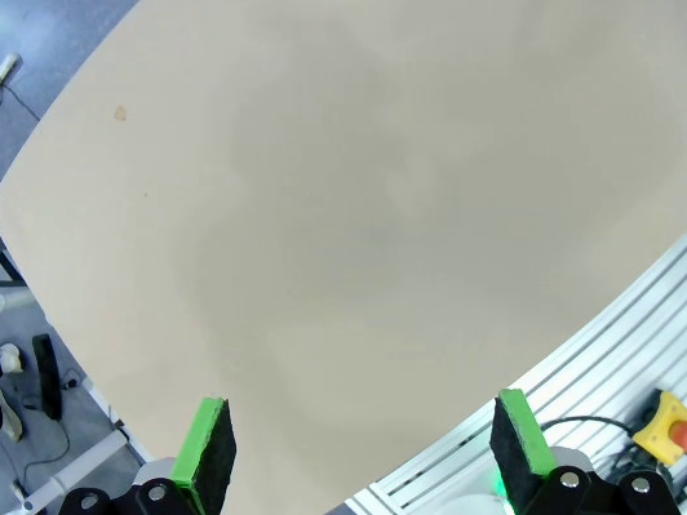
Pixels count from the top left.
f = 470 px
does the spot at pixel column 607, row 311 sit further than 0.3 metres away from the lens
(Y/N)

Y

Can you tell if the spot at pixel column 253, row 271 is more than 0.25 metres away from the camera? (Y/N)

Y

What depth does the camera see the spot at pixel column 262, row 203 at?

about 0.463 metres

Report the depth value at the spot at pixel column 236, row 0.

about 0.449 metres

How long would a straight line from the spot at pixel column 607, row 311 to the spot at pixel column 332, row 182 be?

about 0.393 metres

